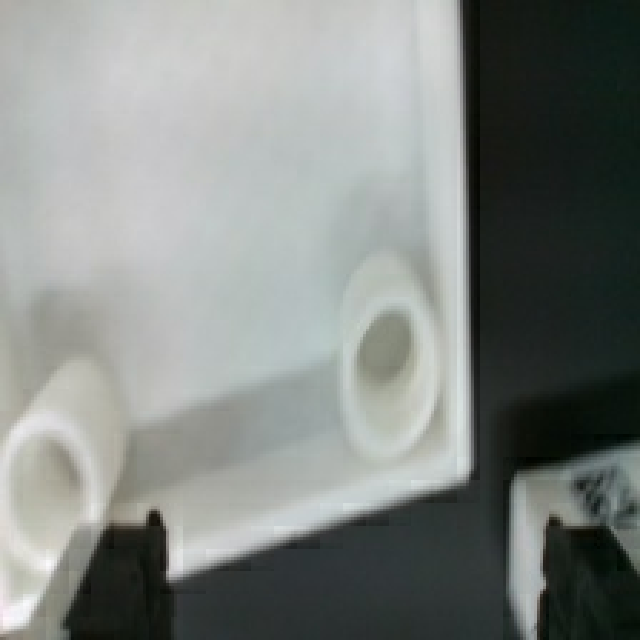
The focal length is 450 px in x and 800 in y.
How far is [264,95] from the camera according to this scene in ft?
0.52

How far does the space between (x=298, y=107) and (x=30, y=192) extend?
0.10 meters

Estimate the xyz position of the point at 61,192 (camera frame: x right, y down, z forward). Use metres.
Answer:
(-0.092, -0.024, 0.159)

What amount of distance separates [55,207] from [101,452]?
5.3 centimetres

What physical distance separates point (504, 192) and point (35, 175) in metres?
0.17

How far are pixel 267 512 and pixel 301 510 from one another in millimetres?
13

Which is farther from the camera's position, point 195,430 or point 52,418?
point 195,430

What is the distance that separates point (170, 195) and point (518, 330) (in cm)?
13.7

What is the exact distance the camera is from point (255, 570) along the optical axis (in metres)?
0.19

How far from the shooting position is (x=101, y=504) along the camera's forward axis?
145mm

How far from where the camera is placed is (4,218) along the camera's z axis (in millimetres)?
159

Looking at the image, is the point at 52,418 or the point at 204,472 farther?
the point at 204,472

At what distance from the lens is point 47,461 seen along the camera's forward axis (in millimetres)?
156

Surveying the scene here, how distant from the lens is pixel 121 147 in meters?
0.16

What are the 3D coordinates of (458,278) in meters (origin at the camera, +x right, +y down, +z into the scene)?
(0.051, -0.008, 0.171)

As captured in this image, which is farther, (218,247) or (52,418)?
(218,247)

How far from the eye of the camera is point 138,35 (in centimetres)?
15.1

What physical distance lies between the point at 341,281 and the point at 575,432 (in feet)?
0.35

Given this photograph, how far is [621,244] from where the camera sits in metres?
0.18

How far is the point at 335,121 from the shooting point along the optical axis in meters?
0.16

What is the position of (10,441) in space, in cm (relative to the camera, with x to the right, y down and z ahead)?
(-9.5, 2.2, 13.7)
